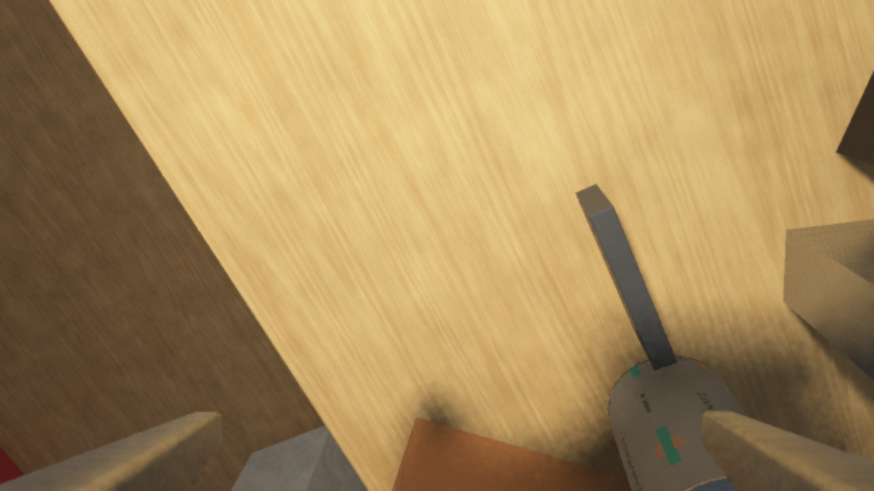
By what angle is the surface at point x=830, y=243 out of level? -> Around 90 deg.
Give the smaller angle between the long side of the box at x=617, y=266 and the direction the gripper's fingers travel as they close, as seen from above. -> Around 65 deg.
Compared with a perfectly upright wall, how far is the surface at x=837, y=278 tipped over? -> Around 0 deg.
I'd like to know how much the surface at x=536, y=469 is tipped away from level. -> Around 90 deg.
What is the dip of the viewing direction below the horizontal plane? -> Around 69 deg.
